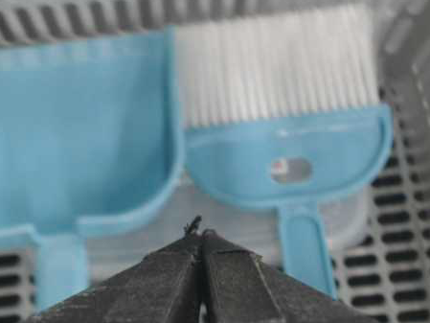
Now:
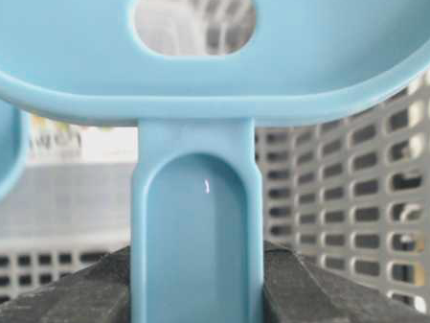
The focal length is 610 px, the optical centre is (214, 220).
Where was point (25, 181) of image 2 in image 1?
[177, 200]
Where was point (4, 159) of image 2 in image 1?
[156, 177]
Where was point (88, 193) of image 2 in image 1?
[242, 206]
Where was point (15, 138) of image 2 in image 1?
[166, 156]
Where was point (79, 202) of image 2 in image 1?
[234, 216]
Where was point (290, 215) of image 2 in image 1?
out of view
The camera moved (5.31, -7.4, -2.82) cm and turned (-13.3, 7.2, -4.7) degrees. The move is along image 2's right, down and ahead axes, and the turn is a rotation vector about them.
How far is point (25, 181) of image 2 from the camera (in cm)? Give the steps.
Same point in image 1: (177, 200)
Lens distortion: small
Corrected for the turn = (177, 200) rotated by (13.3, -7.2, 4.7) degrees = (104, 47)
Shift in y = 47 - 181 = -134 px
Pixels from centre = 47 - 220 = -173 px
Depth = (focal length * move down - pixels from centre * move ahead) / shift = (610 * (-7.4) - (-173) * (-2.82)) / (-134) = (-4514 - 487.86) / (-134) = -5001.86 / (-134) = 37.3 cm
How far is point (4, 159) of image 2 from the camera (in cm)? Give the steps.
Same point in image 1: (156, 177)
Lens distortion: small
Corrected for the turn = (156, 177) rotated by (13.3, -7.2, 4.7) degrees = (83, 19)
Shift in y = 19 - 159 = -140 px
Pixels from centre = 19 - 220 = -201 px
Depth = (focal length * move down - pixels from centre * move ahead) / shift = (610 * (-7.4) - (-201) * (-2.82)) / (-140) = (-4514 - 566.82) / (-140) = -5080.82 / (-140) = 36.3 cm
